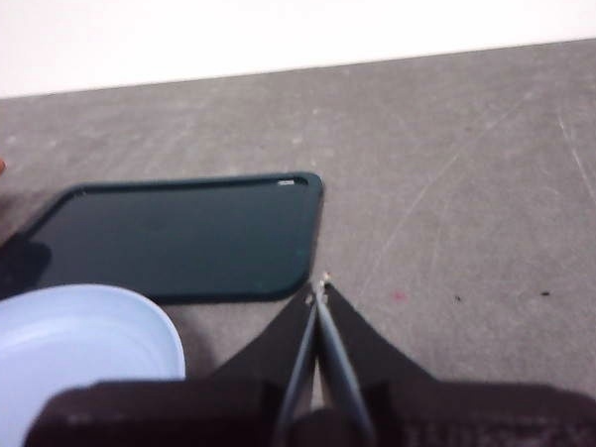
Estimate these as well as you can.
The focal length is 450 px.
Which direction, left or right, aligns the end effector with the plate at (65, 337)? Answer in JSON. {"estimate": "left"}
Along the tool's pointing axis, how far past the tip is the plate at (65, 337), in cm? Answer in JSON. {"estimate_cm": 14.0}
